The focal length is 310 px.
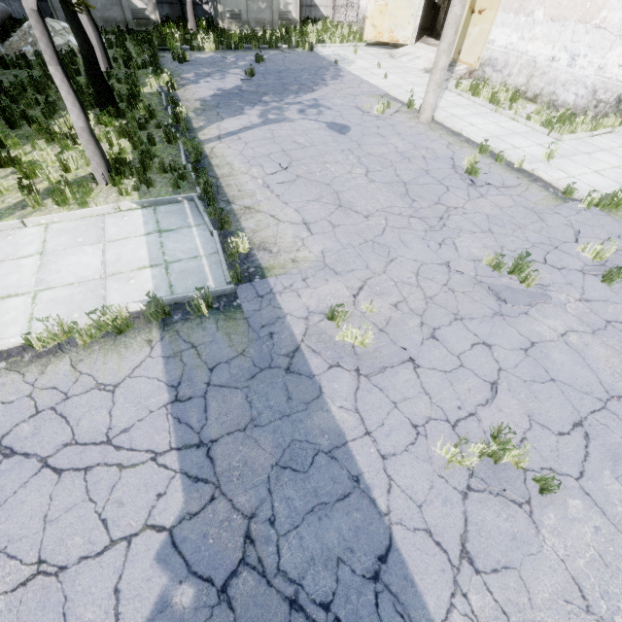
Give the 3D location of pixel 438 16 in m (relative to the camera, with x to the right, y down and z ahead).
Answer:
(8.64, -19.93, 21.02)

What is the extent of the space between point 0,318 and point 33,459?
250 cm

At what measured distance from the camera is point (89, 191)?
6.88m

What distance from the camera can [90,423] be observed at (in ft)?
12.2

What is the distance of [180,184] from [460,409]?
283 inches

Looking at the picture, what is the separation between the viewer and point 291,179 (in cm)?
782

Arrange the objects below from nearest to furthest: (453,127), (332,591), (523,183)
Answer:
(332,591)
(523,183)
(453,127)

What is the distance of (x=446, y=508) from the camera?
3.34m

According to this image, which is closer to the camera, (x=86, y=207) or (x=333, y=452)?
(x=333, y=452)

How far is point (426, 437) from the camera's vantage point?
3.83 metres

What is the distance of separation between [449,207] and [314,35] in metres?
20.3

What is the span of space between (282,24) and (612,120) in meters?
20.5

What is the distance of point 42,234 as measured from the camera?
5.96m

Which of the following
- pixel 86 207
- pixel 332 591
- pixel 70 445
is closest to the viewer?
pixel 332 591

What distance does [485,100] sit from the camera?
13289 millimetres

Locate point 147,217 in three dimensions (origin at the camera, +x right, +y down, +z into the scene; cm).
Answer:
(-343, -196, 651)

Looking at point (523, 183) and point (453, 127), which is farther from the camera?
point (453, 127)

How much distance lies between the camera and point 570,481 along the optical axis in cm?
359

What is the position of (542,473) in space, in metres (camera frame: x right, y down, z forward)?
(2.68, 1.88, 3.59)

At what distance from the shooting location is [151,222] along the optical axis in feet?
21.0

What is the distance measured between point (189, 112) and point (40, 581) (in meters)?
12.1

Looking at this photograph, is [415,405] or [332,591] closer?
[332,591]

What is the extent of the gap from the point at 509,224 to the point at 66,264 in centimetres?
899
